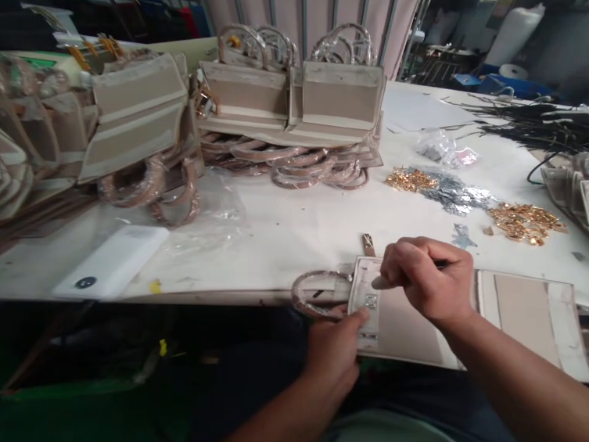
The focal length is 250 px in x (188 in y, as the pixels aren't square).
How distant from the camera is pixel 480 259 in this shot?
0.412m

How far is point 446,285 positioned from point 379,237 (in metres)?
0.286

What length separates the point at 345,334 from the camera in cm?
30.5

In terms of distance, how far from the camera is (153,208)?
533 millimetres

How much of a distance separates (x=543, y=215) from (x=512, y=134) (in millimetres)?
692

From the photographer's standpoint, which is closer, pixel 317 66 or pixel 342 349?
pixel 342 349

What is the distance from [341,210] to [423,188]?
24.3 cm

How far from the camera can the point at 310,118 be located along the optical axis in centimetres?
61.8

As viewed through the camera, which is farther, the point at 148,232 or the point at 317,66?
the point at 317,66

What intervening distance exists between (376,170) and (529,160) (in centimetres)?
61.7

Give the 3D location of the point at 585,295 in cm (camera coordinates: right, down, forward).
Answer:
(51.6, 18.4, 33.4)

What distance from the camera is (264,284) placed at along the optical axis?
412 millimetres

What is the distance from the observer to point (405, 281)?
20.6 cm

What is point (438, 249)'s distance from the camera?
0.200 meters

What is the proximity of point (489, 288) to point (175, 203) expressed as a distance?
1.851ft

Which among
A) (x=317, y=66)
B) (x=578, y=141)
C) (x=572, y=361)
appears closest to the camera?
(x=572, y=361)

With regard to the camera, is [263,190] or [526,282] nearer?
[526,282]

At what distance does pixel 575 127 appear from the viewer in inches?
32.47

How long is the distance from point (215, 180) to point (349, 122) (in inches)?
13.62

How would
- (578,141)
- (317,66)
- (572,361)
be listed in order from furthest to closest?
(578,141) → (317,66) → (572,361)

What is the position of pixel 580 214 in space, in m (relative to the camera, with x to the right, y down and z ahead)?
(0.691, -0.019, 0.451)

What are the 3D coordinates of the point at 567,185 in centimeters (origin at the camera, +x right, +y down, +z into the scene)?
(73.5, -12.6, 50.6)

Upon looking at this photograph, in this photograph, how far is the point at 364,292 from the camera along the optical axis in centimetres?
37.9
